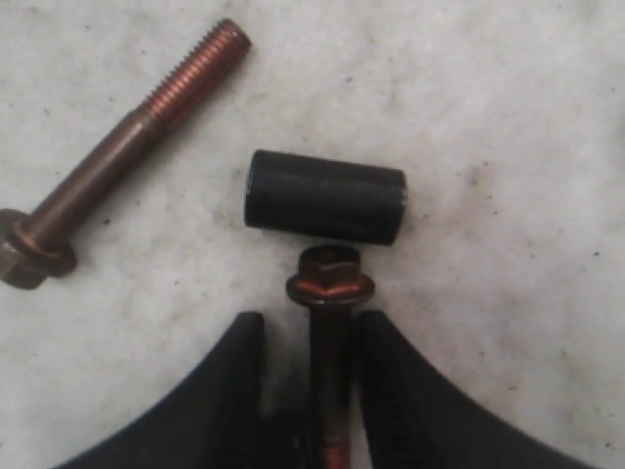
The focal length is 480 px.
depth order the spot at 198,209 vs the spot at 196,379 - farther:
The spot at 198,209.
the spot at 216,16 camera depth:
10.8 cm.
camera-to-spot at 154,56 distance:
10.9 cm.
the spot at 131,341 observed depth:
12.0 cm.
the spot at 257,382 depth:
10.2 cm.
estimated depth of the spot at 206,119:
11.1 cm.
